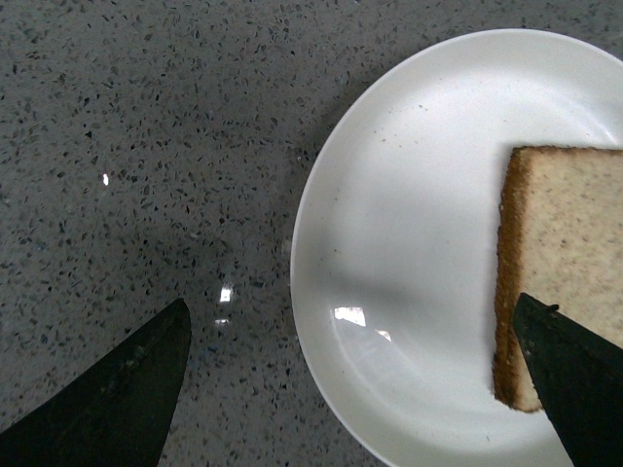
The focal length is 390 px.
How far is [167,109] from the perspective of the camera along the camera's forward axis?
0.151 metres

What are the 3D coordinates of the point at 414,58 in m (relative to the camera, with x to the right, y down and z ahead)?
(0.038, -0.067, 0.144)

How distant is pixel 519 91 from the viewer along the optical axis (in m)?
0.166

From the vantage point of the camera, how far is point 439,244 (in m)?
0.164

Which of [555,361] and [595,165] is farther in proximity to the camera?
[595,165]

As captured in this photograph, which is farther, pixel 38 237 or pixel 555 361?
pixel 38 237

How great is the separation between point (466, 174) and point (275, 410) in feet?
0.415

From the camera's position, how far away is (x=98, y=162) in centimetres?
14.7

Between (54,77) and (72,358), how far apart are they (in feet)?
0.347

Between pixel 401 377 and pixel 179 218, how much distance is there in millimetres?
110

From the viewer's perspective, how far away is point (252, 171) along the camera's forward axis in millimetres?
156

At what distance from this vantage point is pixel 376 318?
0.159 meters

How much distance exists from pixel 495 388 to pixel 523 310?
8.5 cm

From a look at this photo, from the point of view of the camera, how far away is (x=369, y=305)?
0.159 metres

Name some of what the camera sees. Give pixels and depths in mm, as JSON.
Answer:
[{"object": "plate", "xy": [409, 195], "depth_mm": 162}, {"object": "bread", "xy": [565, 264], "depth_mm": 157}]

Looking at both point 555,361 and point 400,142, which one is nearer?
point 555,361

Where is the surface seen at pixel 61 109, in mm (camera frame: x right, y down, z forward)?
(-94, -49, 145)

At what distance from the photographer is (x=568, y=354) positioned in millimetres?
81
